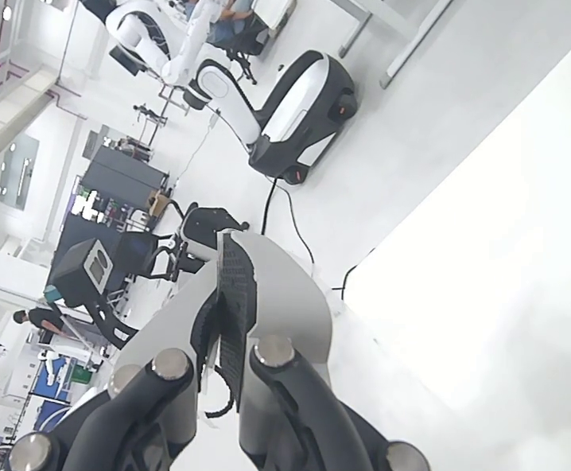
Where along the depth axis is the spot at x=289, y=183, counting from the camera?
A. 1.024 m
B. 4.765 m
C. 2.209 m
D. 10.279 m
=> C.
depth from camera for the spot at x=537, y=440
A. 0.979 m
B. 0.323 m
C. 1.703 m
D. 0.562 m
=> B.
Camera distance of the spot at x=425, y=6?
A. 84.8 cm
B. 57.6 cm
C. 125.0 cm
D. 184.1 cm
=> D.
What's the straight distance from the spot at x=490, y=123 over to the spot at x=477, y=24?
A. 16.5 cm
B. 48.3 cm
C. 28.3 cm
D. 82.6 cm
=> B.
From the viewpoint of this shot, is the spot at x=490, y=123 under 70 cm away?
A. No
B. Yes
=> A.
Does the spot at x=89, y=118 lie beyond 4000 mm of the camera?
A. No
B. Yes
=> B.
